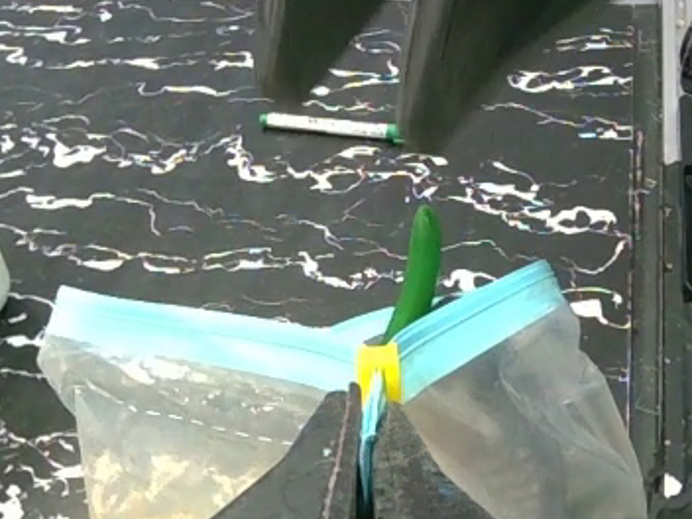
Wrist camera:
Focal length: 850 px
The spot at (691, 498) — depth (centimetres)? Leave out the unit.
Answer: 40.5
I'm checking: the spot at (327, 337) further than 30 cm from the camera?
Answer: No
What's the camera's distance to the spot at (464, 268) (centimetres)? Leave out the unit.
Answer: 52.9
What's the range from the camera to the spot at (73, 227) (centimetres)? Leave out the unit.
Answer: 60.1
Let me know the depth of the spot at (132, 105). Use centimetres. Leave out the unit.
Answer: 70.1
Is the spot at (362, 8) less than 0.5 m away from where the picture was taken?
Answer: Yes
